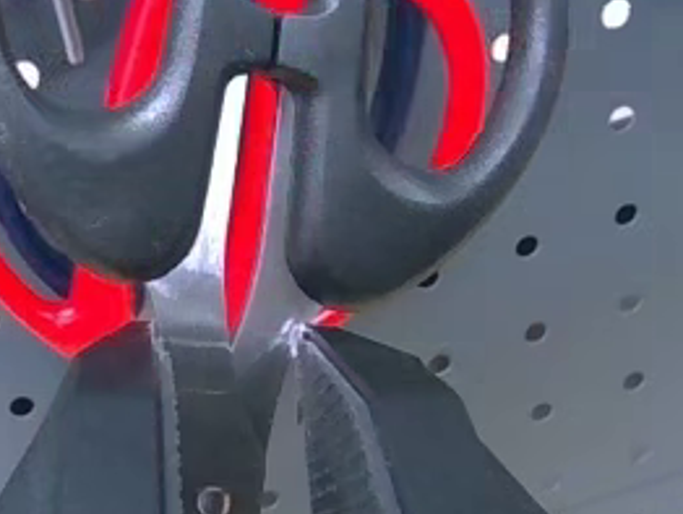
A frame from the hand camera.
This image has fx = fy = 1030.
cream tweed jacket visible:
N
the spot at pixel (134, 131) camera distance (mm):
89
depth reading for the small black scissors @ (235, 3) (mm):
93
